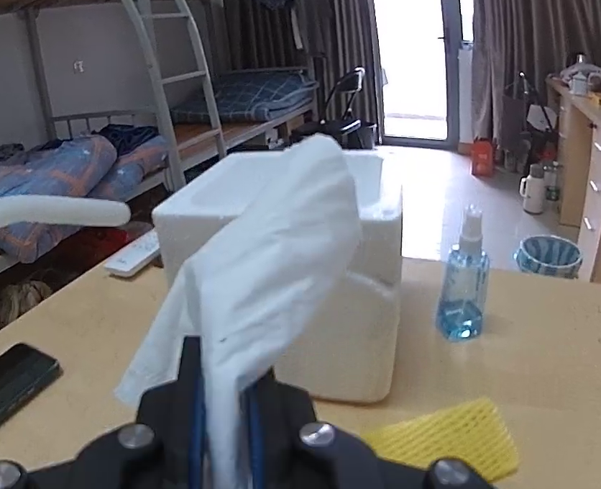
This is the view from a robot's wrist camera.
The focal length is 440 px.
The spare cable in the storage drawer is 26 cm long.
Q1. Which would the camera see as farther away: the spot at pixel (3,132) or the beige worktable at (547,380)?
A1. The more distant is the spot at pixel (3,132).

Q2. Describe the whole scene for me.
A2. A dark gripper holds a crumpled white tissue-like sheet over a light wood-toned table, in front of a white foam-like box. Also on the table are a spray bottle, a phone, a remote-like device and a yellow mesh item. Behind it is a dorm-style room with bunk beds, curtains and a bright glass door.

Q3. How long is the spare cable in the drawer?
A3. The spare cable is 26 cm long.

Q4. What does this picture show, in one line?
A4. A gripper holding a white tissue-like sheet above a table in a room with bunk beds.

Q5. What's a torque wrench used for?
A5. It tightens a bolt or nut to a set torque.

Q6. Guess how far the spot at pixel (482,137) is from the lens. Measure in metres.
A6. It's 3.25m away.

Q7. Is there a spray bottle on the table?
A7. Yes, a clear spray bottle with blue liquid is on the table.

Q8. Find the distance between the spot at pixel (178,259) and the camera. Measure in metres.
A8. That's 0.31m.

